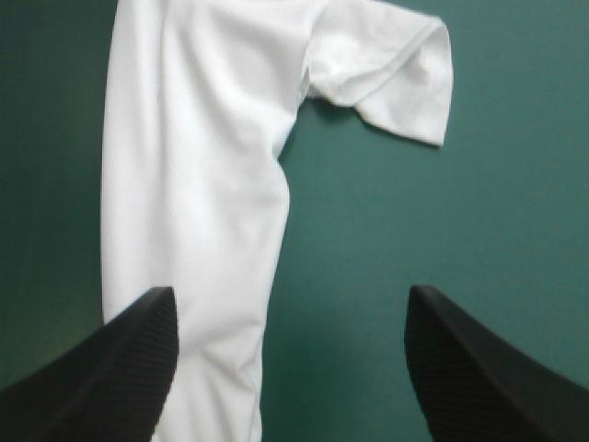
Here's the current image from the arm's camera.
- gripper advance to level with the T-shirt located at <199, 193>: 163mm
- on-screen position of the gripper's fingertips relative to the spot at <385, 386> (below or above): above
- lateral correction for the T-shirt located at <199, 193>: left
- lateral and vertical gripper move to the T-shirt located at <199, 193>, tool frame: 57mm left; 25mm down
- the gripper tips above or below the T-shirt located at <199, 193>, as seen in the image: below
